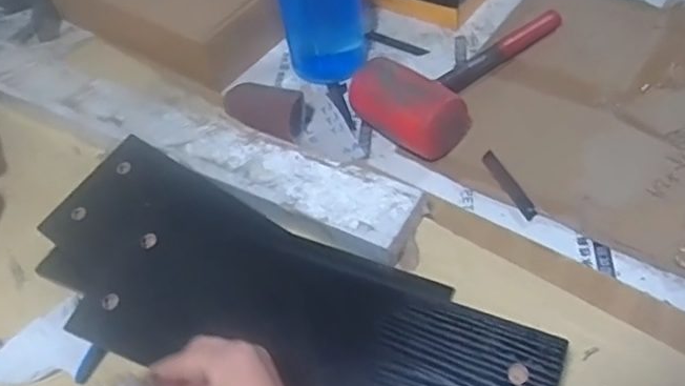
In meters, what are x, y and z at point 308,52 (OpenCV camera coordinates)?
(-0.043, -0.179, 0.765)

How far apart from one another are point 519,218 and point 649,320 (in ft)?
0.505

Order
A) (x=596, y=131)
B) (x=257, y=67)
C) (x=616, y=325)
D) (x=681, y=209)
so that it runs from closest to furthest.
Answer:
(x=616, y=325) → (x=681, y=209) → (x=596, y=131) → (x=257, y=67)

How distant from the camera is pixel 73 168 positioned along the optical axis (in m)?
0.726

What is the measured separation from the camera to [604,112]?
2.311 feet

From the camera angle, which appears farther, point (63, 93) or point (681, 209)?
point (63, 93)

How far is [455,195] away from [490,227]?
2.23 inches

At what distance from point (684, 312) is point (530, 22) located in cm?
43.1

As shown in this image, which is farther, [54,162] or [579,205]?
[54,162]

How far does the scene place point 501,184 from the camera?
0.660 m

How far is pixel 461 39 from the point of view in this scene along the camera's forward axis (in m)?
0.831

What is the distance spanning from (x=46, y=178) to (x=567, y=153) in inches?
23.88

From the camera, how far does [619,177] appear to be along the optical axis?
24.94 inches

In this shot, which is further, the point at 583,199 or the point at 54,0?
the point at 54,0

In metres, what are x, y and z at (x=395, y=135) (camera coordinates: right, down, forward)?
(0.059, -0.065, 0.674)

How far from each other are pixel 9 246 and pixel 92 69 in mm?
327

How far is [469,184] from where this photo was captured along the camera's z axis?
0.669 m

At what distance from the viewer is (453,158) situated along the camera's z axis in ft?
2.274

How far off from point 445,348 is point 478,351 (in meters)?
0.025

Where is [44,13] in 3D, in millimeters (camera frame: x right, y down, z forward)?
(-473, -285, 954)

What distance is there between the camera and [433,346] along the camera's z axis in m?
0.478

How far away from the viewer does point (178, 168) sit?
0.619m

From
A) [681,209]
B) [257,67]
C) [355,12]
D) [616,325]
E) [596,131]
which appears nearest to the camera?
[616,325]
